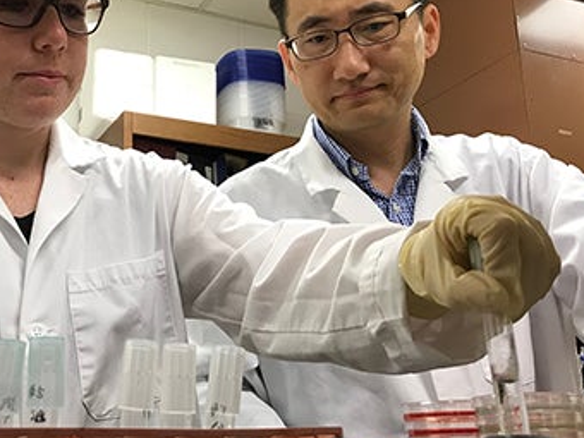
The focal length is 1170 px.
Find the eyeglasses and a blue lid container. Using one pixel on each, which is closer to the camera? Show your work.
Eyeglasses: pixel (35, 6), depth ≈ 106.7 cm
Blue lid container: pixel (249, 67), depth ≈ 243.6 cm
Depths: 106.7 < 243.6
Closer to the camera: eyeglasses
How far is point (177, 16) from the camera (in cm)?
269.8
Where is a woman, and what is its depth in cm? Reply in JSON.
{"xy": [52, 222], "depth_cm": 113.8}
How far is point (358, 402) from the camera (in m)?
1.297
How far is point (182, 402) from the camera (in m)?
0.729
